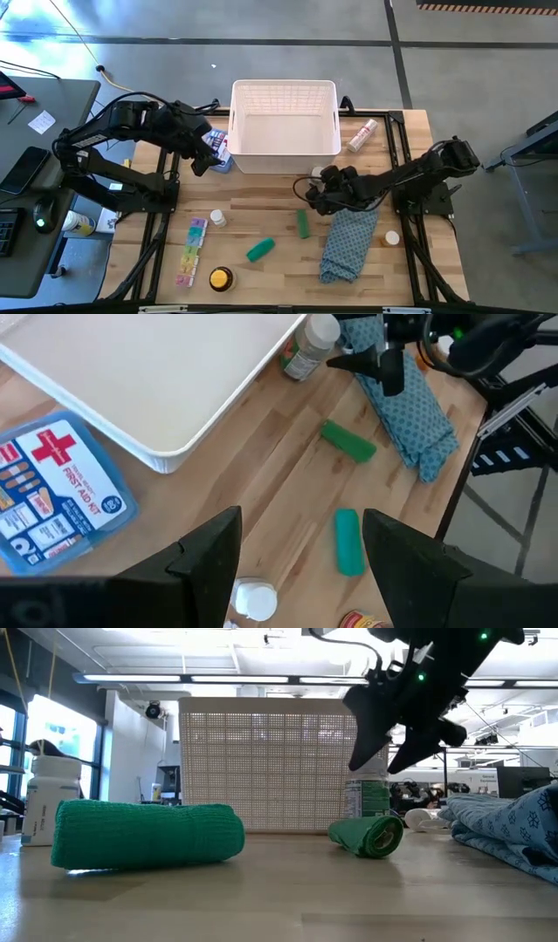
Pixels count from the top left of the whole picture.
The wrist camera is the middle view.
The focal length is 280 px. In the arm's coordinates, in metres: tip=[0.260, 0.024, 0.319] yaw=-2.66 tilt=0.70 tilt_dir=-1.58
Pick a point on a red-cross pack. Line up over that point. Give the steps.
Red-cross pack: at (52, 489)
Spot straight below the gripper: (206, 540)
Error right in the picture ≈ -0.176 m
Error up in the picture ≈ 0.052 m
Picture right, in the arm's axes = (cos(yaw), sin(yaw)) = (cos(-2.66), sin(-2.66)) = (-0.886, -0.463)
Picture up, in the arm's axes = (-sin(yaw), cos(yaw)) = (0.463, -0.886)
Move = error right × picture right + error up × picture up = -0.176 × (-0.886, -0.463) + 0.052 × (0.463, -0.886) = (0.180, 0.035) m
New position = tip + move = (0.260, 0.024) + (0.180, 0.035) = (0.440, 0.059) m
Distance to move = √(0.180² + 0.035²) = 0.183 m
Lined up to begin with (within 0.02 m)? 0.183 ≥ 0.02, so no
